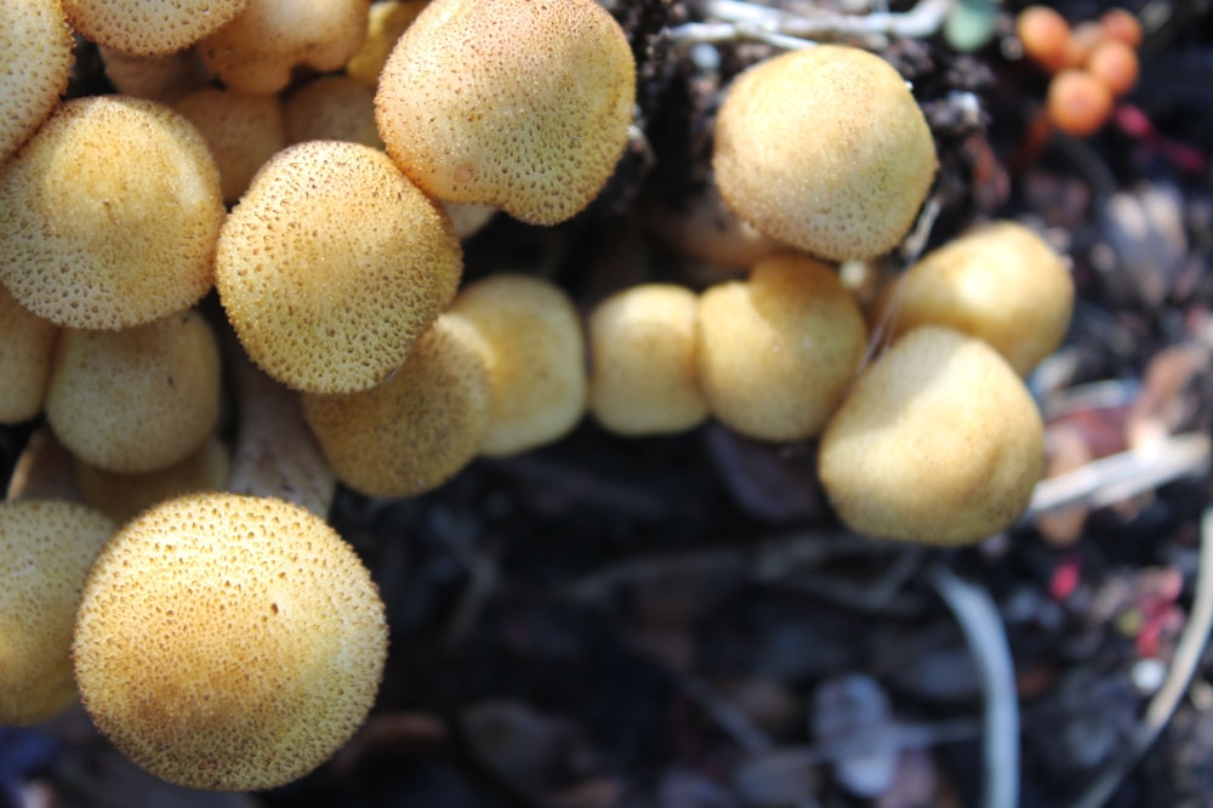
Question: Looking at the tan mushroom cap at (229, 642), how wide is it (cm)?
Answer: about 2.6 cm

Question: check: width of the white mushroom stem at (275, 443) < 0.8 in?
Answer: yes

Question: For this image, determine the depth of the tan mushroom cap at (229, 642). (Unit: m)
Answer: about 0.120 m

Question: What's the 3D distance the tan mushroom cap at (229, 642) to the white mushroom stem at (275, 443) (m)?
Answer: about 0.029 m

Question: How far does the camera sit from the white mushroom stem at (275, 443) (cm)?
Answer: about 14.5 cm

